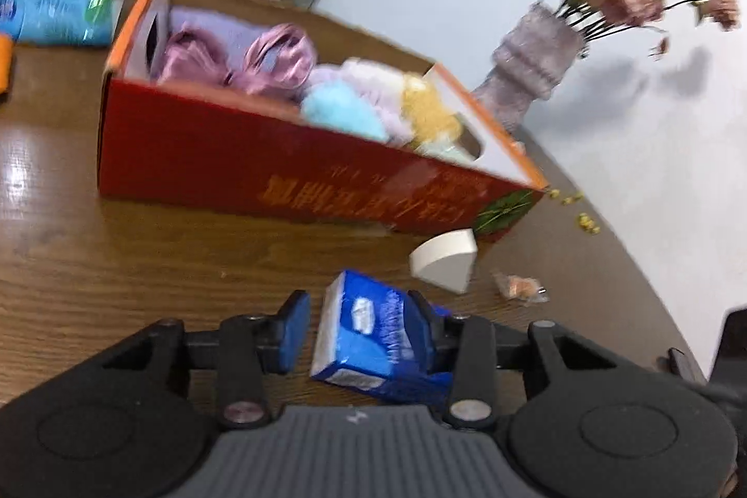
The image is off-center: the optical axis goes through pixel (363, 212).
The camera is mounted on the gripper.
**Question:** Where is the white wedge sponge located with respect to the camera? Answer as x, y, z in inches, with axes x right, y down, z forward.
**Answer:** (2.1, 1.4, 9.6)

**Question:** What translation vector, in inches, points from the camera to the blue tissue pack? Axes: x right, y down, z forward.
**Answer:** (0.3, 2.3, 6.3)

